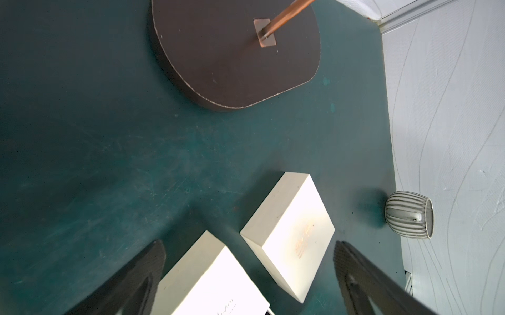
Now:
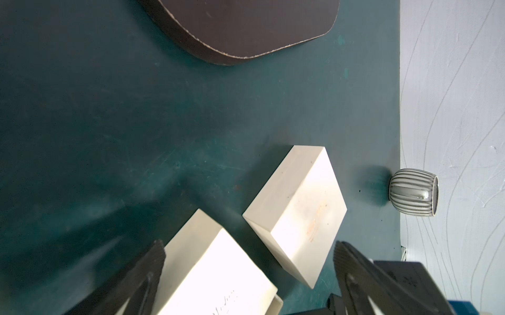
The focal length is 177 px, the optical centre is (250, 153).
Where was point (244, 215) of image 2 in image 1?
[241, 232]
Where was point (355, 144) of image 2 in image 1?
[345, 169]
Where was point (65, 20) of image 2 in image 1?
[118, 92]
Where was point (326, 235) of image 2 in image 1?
[315, 252]
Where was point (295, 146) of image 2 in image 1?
[286, 172]
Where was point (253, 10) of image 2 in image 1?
[248, 73]
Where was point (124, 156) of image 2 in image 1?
[149, 184]
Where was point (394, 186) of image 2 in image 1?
[389, 208]
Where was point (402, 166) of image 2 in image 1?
[397, 188]
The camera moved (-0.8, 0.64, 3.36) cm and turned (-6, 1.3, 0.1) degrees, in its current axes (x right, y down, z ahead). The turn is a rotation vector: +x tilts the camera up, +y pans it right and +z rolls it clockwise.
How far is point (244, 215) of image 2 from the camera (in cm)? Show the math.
Match in image 1: (241, 232)
Lens distortion: small
Without the rotation = (241, 232) rotated by (6, -1.3, -0.1) degrees = (238, 211)
Parallax in x = 238 − 244 = -6 px, too small to triangulate
Depth ≈ 15.2 cm
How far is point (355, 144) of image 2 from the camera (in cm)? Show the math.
Match in image 1: (345, 169)
Lens distortion: small
Without the rotation = (345, 169) rotated by (6, -1.3, -0.1) degrees = (340, 150)
Parallax in x = 340 − 355 = -15 px
Pixels from centre = 340 − 250 = 90 px
Depth = (focal length × move right − pixels from centre × move ahead) / parallax = (177 × (-0.8) − 90 × 3.36) / (-15) = (-141.6 − 302.4) / (-15) = -444 / (-15) = 29.6 cm
